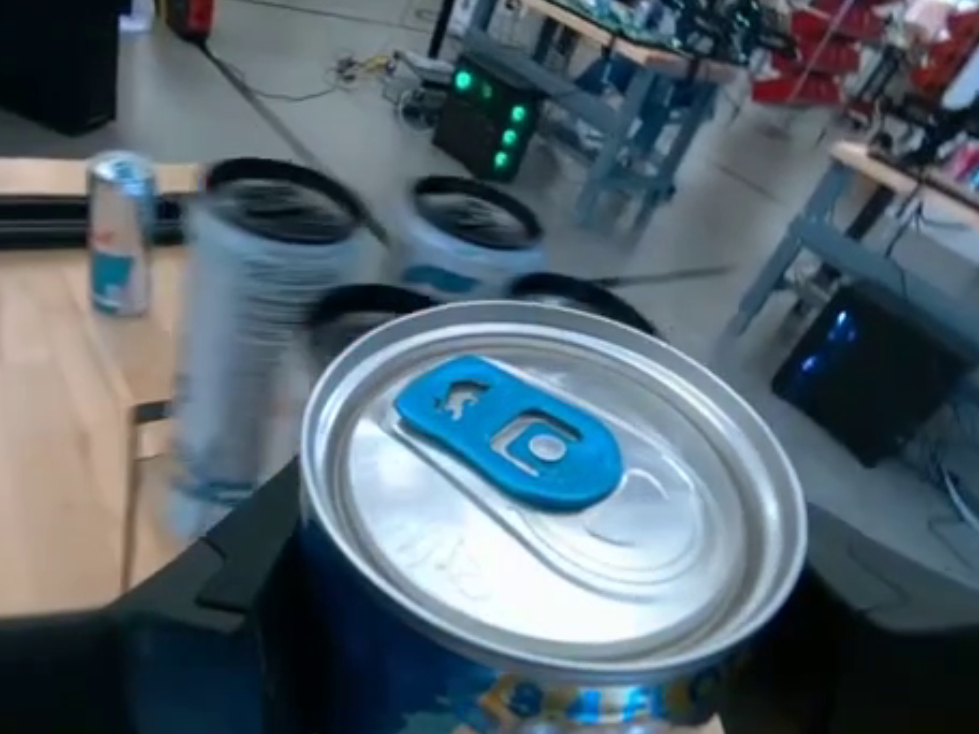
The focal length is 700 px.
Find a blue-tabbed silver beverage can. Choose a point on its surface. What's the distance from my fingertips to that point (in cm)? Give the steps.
Where the fingertips would meet: pixel (494, 491), depth ≈ 10.9 cm
Blue-tabbed silver beverage can: pixel (548, 503), depth ≈ 7.7 cm
Forward = object depth - fingertip depth = 7.7 - 10.9 = -3.2 cm
Right of the fingertips ≈ 0.3 cm
Down from the fingertips ≈ -0.4 cm
Total distance = √(forward² + right² + down²) = √((-3.2)² + 0.3² + (-0.4)²) = 3.2 cm
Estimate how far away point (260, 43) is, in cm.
411.3
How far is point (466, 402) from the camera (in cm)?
8.7
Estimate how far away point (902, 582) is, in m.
0.07
